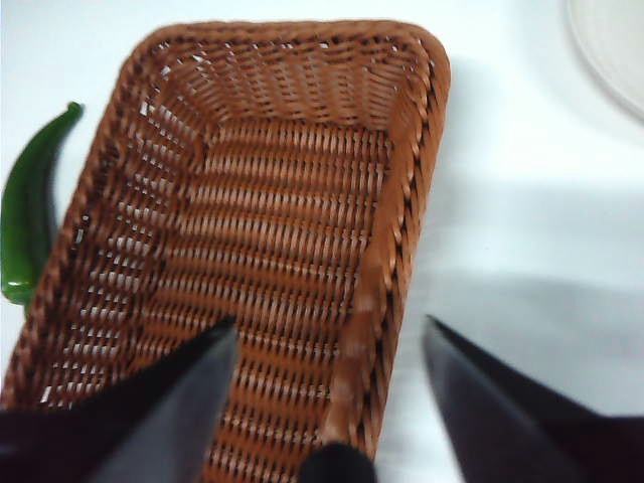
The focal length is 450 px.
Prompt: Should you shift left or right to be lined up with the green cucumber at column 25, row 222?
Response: left

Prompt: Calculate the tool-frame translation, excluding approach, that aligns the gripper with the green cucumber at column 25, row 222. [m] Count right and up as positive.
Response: (-0.203, -0.027)

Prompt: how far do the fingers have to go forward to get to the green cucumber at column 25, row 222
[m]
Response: 0.184

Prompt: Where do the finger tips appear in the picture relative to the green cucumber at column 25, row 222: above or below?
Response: below

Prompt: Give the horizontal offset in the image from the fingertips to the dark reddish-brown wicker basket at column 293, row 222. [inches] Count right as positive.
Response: -0.9

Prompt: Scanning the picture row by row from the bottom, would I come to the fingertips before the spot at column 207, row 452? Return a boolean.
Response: false

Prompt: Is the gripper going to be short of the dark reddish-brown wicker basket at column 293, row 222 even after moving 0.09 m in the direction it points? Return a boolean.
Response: true

